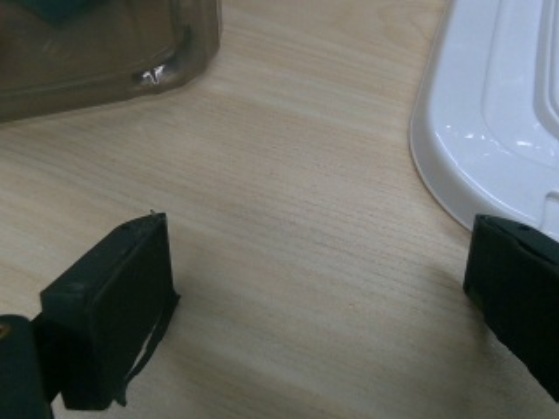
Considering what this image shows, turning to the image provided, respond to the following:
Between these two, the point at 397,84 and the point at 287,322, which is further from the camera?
the point at 397,84

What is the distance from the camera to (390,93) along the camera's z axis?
0.453ft

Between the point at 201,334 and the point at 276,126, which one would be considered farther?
the point at 276,126

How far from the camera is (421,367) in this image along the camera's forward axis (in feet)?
0.308

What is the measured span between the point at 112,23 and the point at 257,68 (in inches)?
2.45

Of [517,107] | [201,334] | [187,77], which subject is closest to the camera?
[201,334]

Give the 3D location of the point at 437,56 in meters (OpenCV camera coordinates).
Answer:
(0.056, -0.054, 0.133)

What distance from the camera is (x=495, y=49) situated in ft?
0.435

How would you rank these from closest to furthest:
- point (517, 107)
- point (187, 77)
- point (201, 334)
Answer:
point (201, 334) < point (517, 107) < point (187, 77)

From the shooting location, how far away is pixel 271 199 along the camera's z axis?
0.386 ft

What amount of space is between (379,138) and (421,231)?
0.036 metres

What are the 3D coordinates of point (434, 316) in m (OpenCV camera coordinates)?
(0.041, 0.028, 0.100)

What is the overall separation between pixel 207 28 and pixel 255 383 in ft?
0.437

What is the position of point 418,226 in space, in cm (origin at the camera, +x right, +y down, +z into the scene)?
(4.1, 0.5, 11.2)

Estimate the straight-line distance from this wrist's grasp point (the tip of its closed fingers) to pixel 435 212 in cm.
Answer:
3.7

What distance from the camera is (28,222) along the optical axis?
4.55 inches

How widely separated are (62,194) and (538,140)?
0.150 m

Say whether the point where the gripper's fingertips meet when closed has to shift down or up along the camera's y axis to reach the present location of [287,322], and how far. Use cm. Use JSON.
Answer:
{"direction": "down", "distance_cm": 2.3}

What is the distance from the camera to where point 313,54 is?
5.85 inches

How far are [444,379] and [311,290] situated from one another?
0.039 metres

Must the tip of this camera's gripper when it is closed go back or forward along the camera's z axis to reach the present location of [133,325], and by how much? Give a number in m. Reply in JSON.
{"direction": "back", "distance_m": 0.041}

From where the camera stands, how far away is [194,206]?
117 mm

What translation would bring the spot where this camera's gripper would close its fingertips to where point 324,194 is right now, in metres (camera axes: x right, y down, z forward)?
(0.003, -0.011, 0.006)

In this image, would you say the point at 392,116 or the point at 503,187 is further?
the point at 392,116

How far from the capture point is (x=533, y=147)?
0.114 metres

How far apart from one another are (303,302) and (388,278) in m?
0.025

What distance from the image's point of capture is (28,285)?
0.349ft
